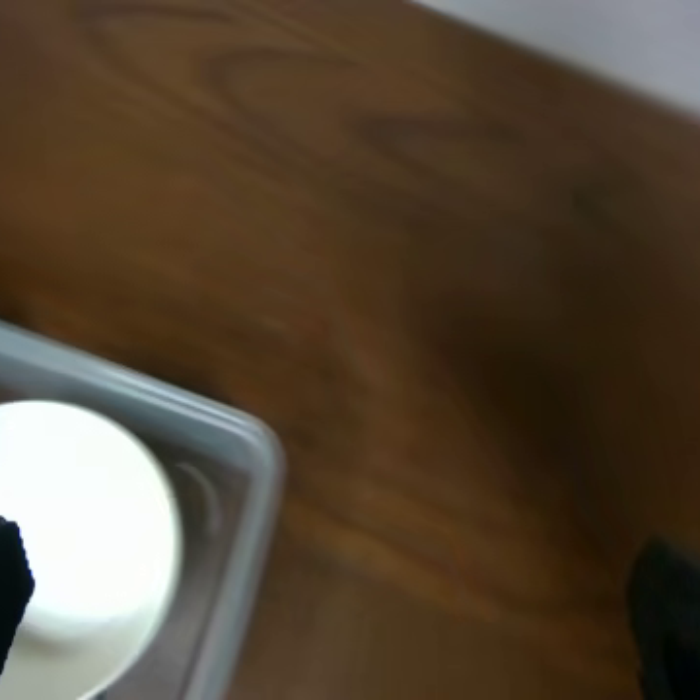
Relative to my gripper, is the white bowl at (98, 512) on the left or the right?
left
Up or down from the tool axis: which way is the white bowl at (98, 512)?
down
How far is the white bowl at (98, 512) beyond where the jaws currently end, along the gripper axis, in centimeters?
13.7
